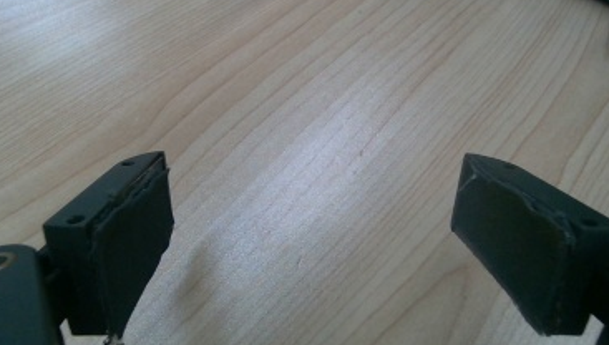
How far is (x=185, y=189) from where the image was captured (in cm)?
13.3

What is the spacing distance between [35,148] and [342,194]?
0.121 m

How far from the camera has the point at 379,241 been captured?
12.9cm

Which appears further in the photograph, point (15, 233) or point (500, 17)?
point (500, 17)

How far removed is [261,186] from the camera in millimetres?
136

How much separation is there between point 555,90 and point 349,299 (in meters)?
0.137

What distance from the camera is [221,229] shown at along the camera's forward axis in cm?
12.7

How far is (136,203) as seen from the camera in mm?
78

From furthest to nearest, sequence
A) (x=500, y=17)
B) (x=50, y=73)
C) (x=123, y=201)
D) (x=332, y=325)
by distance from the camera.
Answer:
(x=500, y=17), (x=50, y=73), (x=332, y=325), (x=123, y=201)

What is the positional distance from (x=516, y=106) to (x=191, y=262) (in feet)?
0.496

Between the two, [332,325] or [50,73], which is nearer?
[332,325]

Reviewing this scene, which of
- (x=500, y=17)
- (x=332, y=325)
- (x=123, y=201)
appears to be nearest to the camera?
(x=123, y=201)

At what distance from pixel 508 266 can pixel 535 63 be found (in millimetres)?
134

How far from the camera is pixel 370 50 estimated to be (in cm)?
17.3

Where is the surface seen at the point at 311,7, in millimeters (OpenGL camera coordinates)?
(3, 84, -185)

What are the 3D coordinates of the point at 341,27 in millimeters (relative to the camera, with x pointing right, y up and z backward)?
(18, 72, -180)

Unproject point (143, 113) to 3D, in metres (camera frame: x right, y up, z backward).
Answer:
(-0.067, 0.025, -0.147)

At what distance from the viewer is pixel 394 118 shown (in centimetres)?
15.5

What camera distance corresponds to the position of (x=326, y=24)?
0.180 m

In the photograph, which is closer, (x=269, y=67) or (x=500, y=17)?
(x=269, y=67)

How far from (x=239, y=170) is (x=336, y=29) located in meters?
0.090

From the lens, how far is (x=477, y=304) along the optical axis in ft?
0.396

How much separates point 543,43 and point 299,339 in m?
0.182
